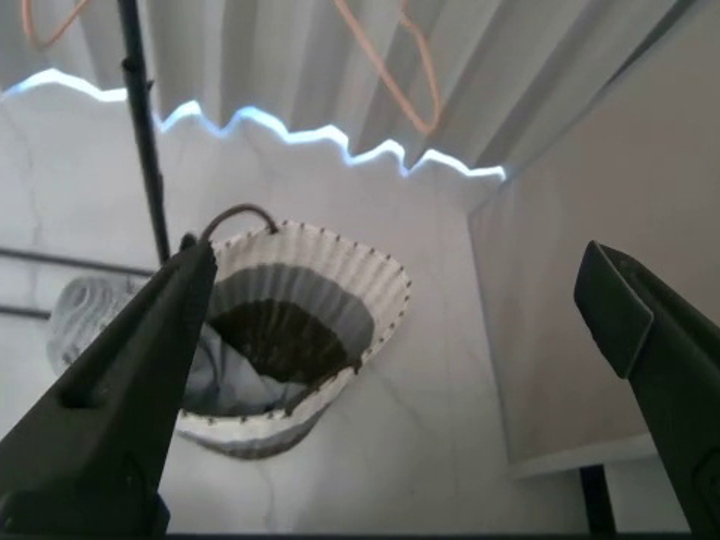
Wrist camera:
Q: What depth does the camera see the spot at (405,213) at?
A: 155.3 cm
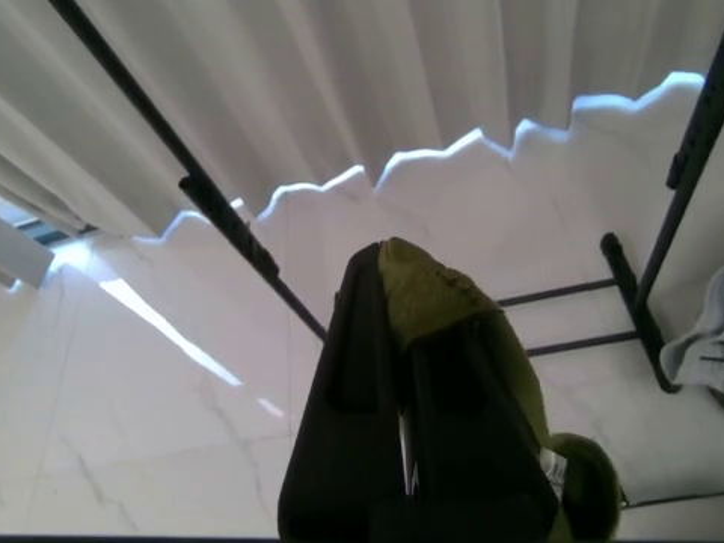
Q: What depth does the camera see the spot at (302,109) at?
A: 140.0 cm
